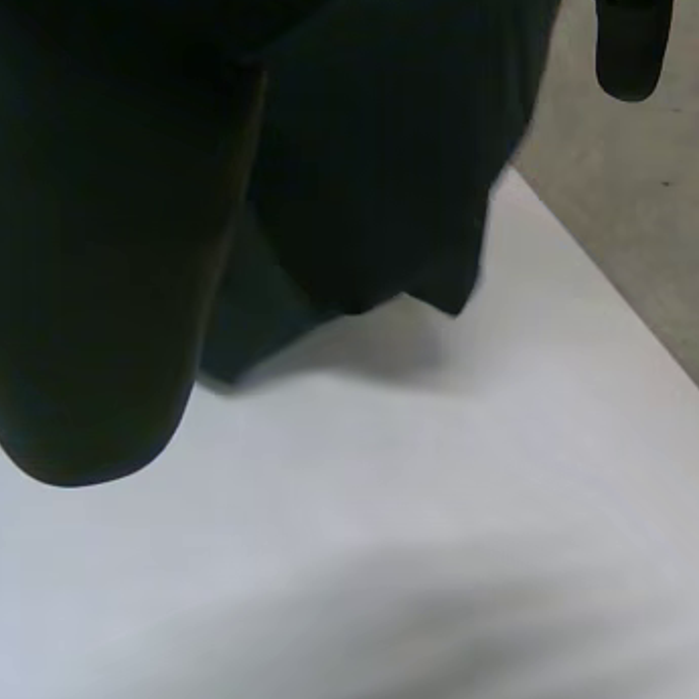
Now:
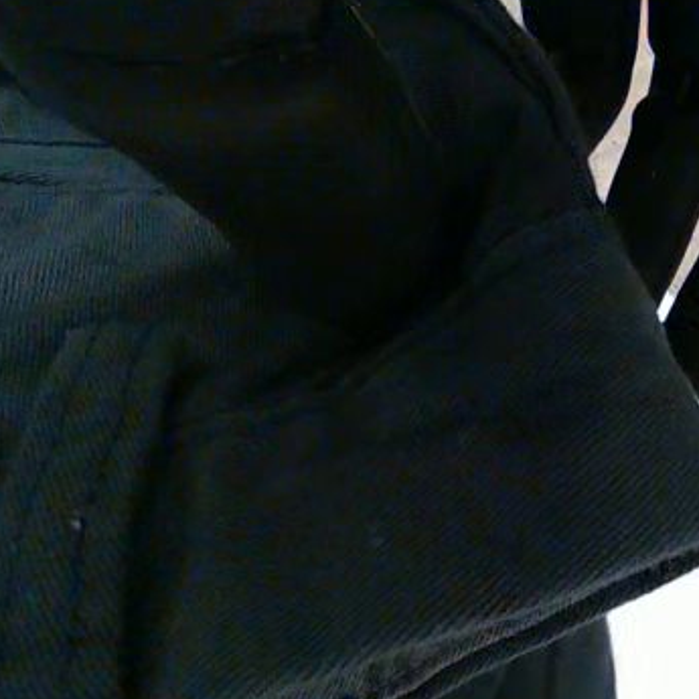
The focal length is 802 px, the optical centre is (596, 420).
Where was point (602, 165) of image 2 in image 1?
hidden
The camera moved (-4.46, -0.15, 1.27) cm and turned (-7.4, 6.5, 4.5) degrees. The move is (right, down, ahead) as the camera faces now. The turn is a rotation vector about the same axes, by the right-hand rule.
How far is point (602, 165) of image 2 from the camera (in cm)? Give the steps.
Match in image 1: hidden, so can't triangulate
Estimated depth ~ 67.6 cm
